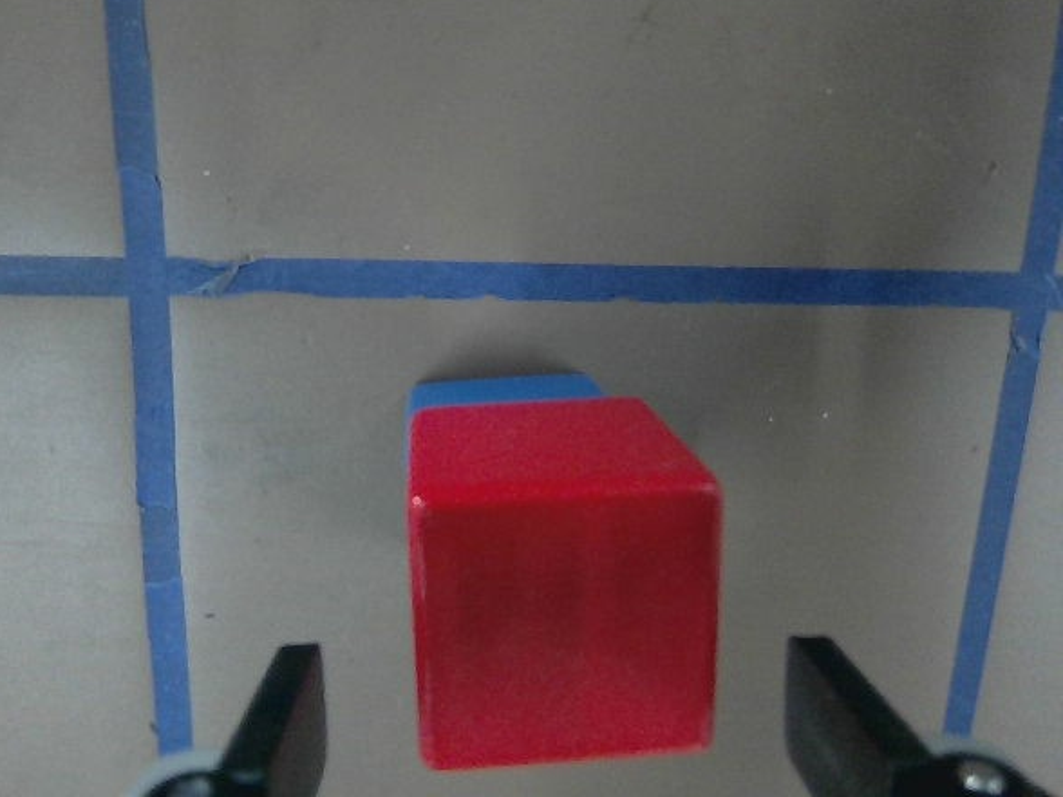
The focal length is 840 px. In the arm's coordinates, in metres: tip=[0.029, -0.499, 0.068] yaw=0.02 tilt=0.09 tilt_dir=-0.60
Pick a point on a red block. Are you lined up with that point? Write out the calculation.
Red block: at (559, 581)
Where the gripper would land: (550, 665)
Gap right in the image ≈ -0.001 m
Gap up in the image ≈ 0.026 m
Image right, in the arm's axes = (cos(yaw), sin(yaw)) = (cos(0.02), sin(0.02)) = (1.000, 0.020)
Image up, in the arm's axes = (-sin(yaw), cos(yaw)) = (-0.020, 1.000)
Move = gap right × image right + gap up × image up = -0.001 × (1.000, 0.020) + 0.026 × (-0.020, 1.000) = (-0.002, 0.026) m
New position = tip + move = (0.029, -0.499) + (-0.002, 0.026) = (0.027, -0.473) m
Length of the move = √((-0.002)² + 0.026²) = 0.026 m
Lined up (within 0.02 m)? 0.026 ≥ 0.02, so no
